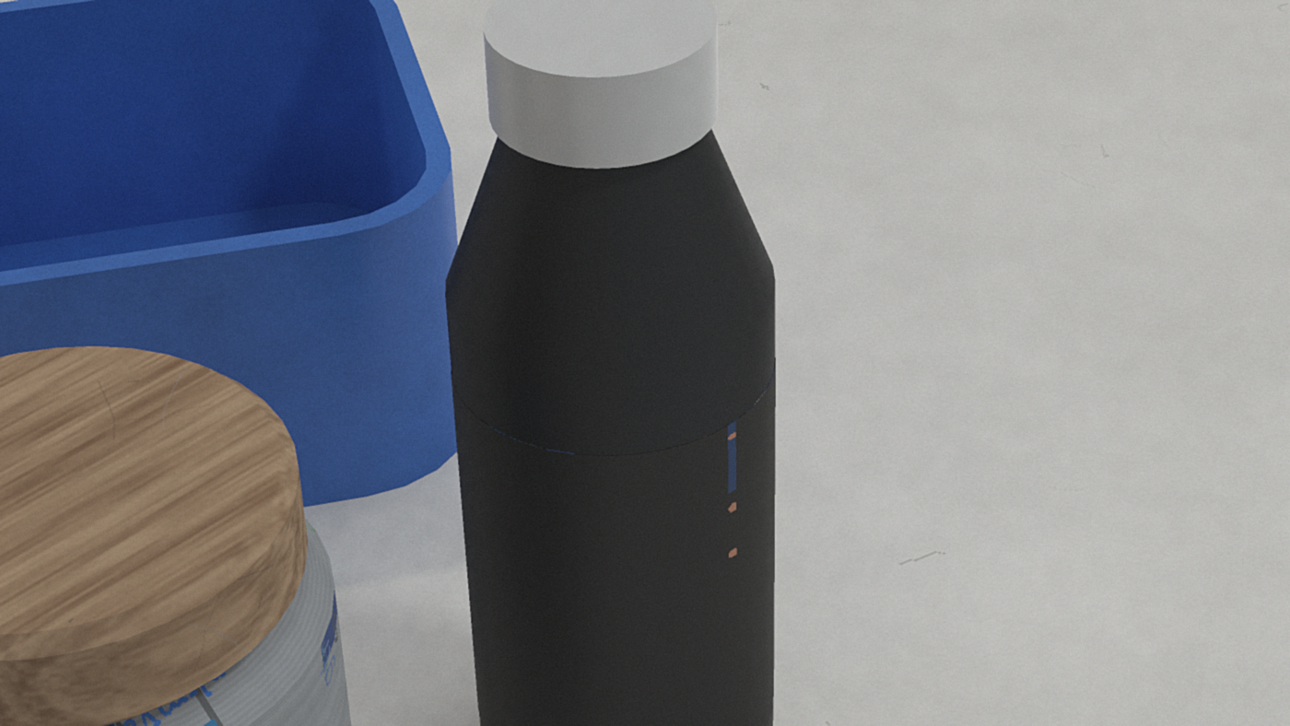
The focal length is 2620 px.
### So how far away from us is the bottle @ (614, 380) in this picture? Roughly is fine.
34 centimetres from the camera.

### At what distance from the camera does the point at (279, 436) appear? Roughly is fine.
Its depth is about 31 centimetres.

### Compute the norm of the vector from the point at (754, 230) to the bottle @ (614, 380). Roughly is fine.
~3 centimetres

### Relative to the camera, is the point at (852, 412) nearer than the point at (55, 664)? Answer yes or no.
no

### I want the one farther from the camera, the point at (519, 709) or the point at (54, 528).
Looks like the point at (519, 709).

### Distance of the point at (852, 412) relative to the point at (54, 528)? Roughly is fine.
I get 22 centimetres.

